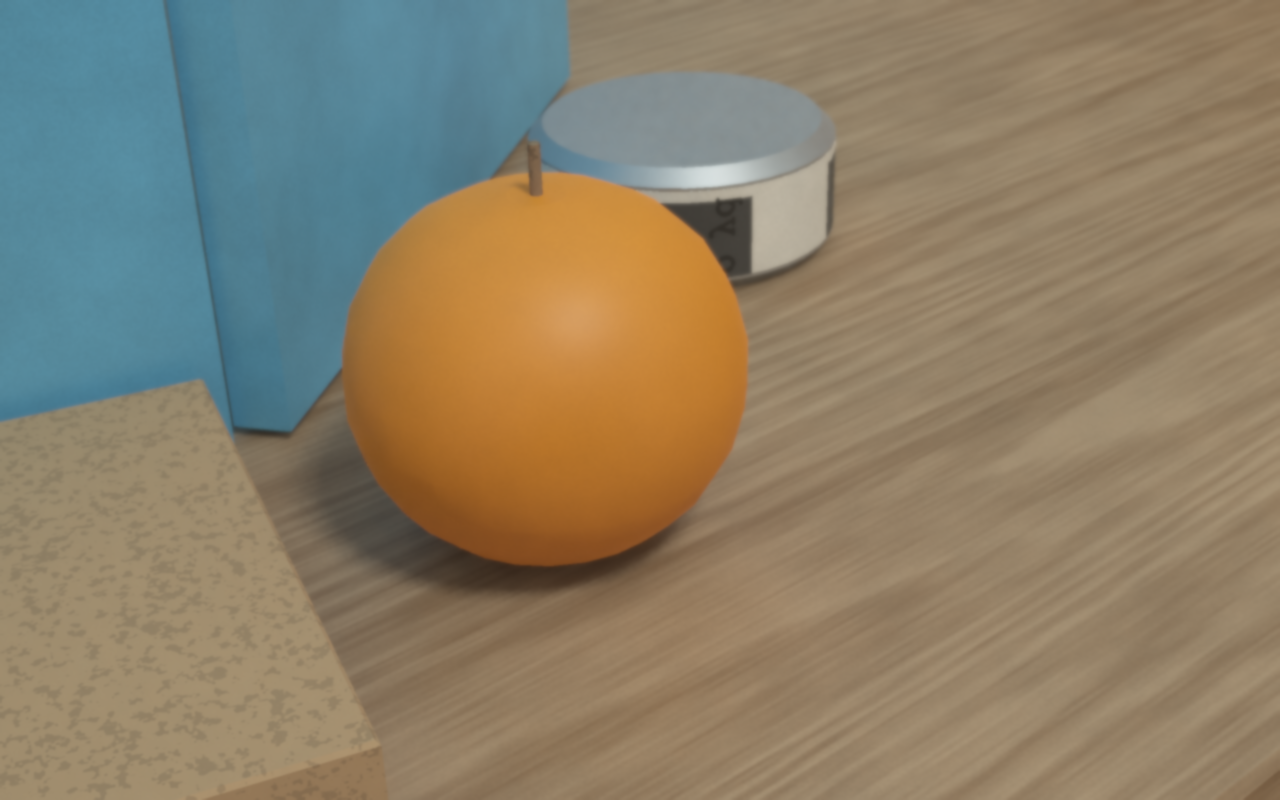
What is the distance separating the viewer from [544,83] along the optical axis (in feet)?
1.884

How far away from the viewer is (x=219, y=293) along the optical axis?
377mm

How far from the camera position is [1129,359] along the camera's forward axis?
0.418 meters

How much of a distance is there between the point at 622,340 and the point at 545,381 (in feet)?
0.052

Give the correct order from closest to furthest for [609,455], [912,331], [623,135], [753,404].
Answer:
[609,455], [753,404], [912,331], [623,135]

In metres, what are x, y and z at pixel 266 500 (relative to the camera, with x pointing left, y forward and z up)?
(0.081, 0.371, -0.022)

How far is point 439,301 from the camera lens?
0.309m

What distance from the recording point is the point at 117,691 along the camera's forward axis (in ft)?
0.921

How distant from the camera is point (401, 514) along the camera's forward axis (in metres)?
0.365

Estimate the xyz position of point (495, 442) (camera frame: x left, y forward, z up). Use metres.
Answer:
(0.026, 0.306, -0.008)

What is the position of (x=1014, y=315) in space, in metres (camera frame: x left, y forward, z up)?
(-0.096, 0.440, 0.022)

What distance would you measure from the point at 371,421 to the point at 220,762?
77 millimetres

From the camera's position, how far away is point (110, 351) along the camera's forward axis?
14.54 inches

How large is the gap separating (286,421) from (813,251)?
156mm

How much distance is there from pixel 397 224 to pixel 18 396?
0.117 m

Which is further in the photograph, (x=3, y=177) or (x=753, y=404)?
(x=753, y=404)

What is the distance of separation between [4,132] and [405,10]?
12.8 centimetres

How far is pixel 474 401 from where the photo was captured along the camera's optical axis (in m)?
0.304

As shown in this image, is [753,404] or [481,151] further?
[481,151]

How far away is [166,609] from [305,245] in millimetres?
115

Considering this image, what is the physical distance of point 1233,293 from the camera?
44.8 centimetres

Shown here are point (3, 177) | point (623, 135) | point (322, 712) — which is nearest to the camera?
point (322, 712)

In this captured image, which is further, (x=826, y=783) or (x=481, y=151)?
(x=481, y=151)
